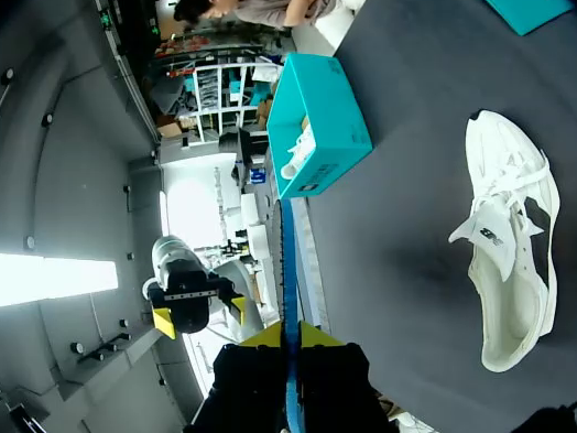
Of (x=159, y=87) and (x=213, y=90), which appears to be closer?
(x=159, y=87)

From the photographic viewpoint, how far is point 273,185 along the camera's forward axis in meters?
1.52

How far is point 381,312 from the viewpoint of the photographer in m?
0.51

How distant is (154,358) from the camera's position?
3.85 m

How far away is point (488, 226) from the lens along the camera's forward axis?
0.13 metres

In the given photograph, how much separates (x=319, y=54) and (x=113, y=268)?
3.29 metres

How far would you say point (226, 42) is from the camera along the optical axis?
2609 millimetres

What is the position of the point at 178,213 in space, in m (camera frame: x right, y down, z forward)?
(-2.383, -0.109, 4.655)

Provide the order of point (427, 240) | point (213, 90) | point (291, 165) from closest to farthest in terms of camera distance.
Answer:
point (427, 240)
point (291, 165)
point (213, 90)

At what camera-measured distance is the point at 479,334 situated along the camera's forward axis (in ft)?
0.76

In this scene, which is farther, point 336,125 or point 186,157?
point 186,157

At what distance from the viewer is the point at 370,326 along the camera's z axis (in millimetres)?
563

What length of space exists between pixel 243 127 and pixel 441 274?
15.879 ft

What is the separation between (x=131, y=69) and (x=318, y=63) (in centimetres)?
395.4

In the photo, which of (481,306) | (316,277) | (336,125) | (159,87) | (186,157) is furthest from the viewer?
(186,157)

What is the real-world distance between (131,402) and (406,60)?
4717mm

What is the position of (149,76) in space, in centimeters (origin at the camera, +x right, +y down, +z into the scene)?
(-212.8, -221.0, 261.0)

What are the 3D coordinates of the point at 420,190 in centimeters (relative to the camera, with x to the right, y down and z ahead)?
(23.1, -5.1, 36.1)

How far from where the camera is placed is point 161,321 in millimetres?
216

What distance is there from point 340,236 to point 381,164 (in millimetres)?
293

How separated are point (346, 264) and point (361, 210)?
7.82 inches

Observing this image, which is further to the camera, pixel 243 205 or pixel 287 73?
pixel 243 205

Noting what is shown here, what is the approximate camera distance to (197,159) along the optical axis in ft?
15.96
